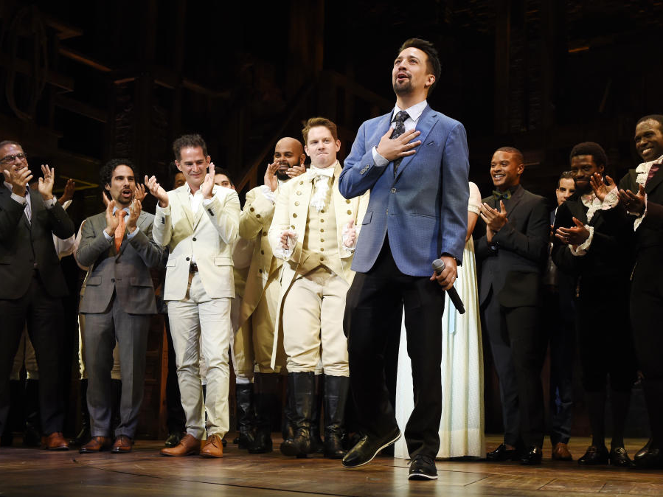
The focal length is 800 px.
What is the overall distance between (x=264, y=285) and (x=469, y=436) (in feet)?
4.91

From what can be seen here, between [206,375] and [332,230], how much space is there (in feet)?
3.54

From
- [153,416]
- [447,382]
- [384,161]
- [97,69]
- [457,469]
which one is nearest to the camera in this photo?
[384,161]

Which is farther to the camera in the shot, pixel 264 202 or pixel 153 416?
pixel 153 416

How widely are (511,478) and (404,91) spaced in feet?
5.41

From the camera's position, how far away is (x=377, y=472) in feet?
11.1

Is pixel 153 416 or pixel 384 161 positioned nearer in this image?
pixel 384 161

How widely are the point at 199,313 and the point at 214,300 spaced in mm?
120

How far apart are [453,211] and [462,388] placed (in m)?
1.56

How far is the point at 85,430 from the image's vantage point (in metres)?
5.43

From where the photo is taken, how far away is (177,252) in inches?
183

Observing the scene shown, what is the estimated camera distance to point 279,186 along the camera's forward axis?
4754 mm

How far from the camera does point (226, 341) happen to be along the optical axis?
451 cm

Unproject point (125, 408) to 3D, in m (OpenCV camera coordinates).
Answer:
(-1.21, 0.94, 4.71)

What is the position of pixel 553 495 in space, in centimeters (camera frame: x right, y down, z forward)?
(74, 82, 266)

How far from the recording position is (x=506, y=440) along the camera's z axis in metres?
4.47

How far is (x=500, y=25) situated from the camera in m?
9.76

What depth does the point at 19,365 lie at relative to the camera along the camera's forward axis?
18.8 feet

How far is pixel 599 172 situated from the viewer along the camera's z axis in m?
4.50

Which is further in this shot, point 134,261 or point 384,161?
point 134,261

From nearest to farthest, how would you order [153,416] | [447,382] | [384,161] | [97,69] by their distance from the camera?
[384,161]
[447,382]
[153,416]
[97,69]

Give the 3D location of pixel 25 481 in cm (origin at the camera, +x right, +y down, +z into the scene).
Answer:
(-114, 86, 299)

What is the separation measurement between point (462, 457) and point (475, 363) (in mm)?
517
